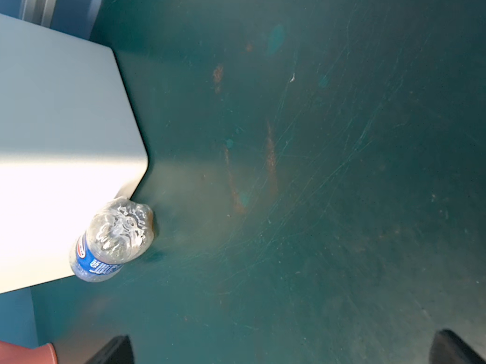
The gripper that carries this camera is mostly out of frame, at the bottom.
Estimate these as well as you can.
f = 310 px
Q: How far ahead along the tool axis is the bottle seen at column 117, row 237 from the TCP?
A: 7.4 inches more.
Q: If the gripper were to line up with the bottle seen at column 117, row 237, would it shift left or right?
A: I'm going with left.
